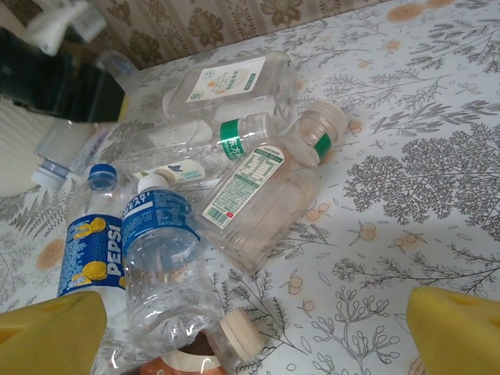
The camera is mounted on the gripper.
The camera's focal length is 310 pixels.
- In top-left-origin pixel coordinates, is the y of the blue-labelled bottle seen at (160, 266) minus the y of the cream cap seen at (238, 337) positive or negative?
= negative
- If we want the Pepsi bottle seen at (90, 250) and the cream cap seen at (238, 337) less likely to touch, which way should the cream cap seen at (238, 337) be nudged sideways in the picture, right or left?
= right
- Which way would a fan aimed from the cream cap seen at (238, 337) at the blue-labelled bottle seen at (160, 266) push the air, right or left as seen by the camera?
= left
